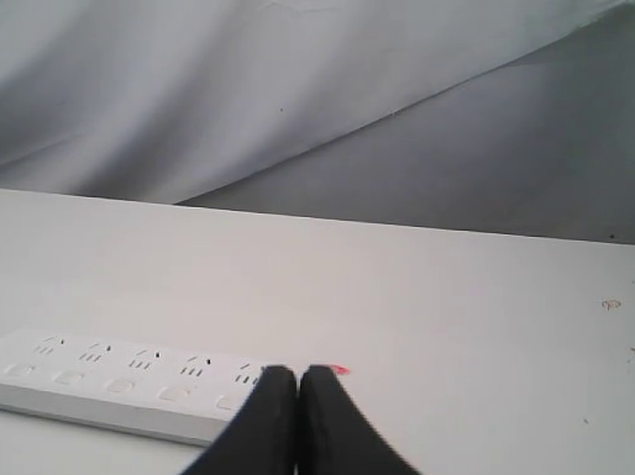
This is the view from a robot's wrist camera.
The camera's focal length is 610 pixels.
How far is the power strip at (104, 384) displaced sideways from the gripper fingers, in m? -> Left: 0.126 m.
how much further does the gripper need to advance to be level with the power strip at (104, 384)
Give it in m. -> Around 0.269 m.
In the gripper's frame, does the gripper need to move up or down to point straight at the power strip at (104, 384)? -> Down.
